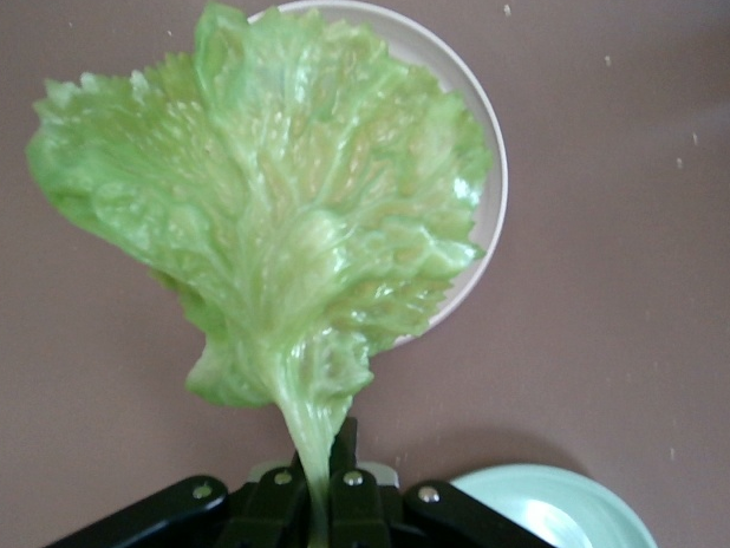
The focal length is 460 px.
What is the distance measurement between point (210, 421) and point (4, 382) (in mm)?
127

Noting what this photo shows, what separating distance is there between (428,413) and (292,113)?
0.234 metres

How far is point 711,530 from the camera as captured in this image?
31.4cm

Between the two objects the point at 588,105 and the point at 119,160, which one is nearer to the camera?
the point at 119,160

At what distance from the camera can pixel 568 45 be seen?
0.297m

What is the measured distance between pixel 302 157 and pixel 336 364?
54 mm

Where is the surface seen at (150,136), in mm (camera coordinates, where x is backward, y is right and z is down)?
(-107, -50, -32)

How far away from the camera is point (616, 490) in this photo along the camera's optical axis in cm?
30.7

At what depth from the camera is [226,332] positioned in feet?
0.399

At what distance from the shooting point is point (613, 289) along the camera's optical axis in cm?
30.3

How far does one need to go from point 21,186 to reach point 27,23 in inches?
3.80

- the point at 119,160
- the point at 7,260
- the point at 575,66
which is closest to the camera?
the point at 119,160

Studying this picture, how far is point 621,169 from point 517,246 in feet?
0.287

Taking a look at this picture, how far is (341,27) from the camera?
0.357 ft

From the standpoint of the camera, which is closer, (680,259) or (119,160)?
(119,160)

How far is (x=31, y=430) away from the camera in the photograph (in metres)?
0.277

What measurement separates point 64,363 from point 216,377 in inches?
8.24

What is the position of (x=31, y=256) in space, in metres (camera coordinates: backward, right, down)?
(-0.274, -0.203, -0.010)

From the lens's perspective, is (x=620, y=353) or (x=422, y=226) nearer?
(x=422, y=226)

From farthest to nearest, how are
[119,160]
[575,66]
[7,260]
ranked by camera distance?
[575,66] → [7,260] → [119,160]

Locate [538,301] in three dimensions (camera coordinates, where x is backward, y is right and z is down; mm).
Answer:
(-300, 113, 18)

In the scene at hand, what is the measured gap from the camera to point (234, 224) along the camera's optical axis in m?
0.109

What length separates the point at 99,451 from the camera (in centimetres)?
28.0
